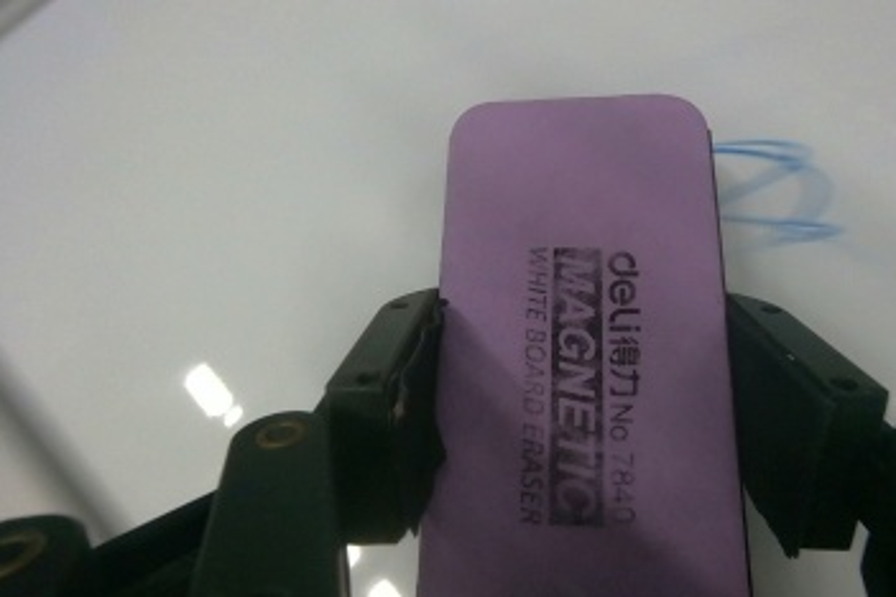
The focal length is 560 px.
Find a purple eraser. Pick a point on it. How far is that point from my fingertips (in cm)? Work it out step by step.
Where the fingertips would meet: at (566, 337), depth ~ 11.2 cm
Purple eraser: at (580, 519), depth ~ 7.8 cm
Ahead = object depth - fingertip depth = 7.8 - 11.2 = -3.4 cm
Right of the fingertips ~ -0.1 cm
Down from the fingertips ~ 2.3 cm
Distance = sqrt(ahead**2 + right**2 + down**2) = sqrt((-3.4)**2 + (-0.1)**2 + 2.3**2) = 4.1 cm
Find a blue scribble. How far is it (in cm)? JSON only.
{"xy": [800, 228], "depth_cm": 12.7}
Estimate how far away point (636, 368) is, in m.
0.082
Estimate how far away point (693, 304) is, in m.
0.084
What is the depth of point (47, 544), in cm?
5.2
